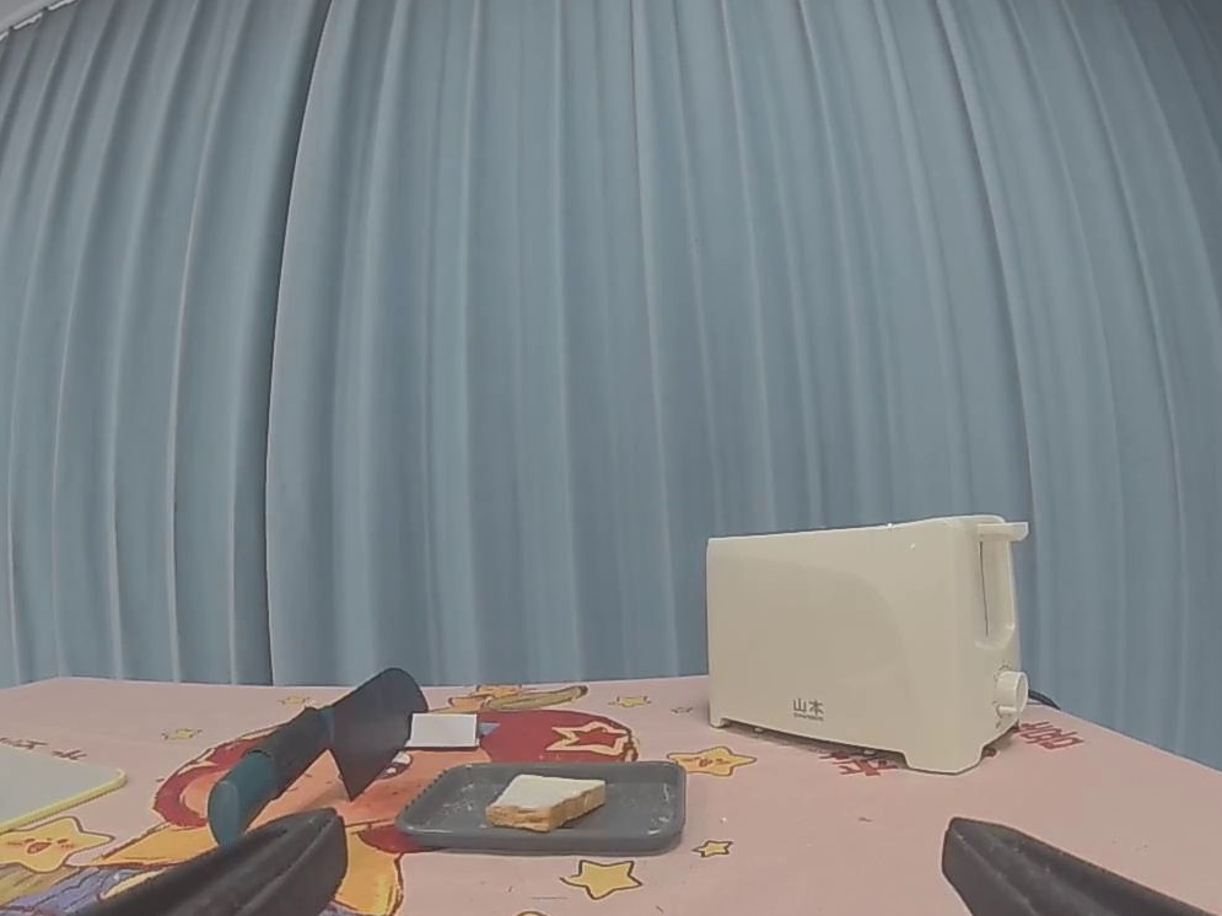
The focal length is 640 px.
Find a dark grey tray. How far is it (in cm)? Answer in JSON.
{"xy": [466, 803], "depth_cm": 35.3}
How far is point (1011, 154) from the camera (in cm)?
128.8
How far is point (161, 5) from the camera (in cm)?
132.2
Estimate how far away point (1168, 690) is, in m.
1.22
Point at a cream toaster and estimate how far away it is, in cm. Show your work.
Pixel: (866, 632)
Edge pixels: (867, 527), (867, 748)
Size in pixels = 748 - 527 = 221 px
Physical size ~ 14.9 cm
Depth = focal length * physical size / size in pixels = 640 * 14.9 / 221 = 43.1 cm
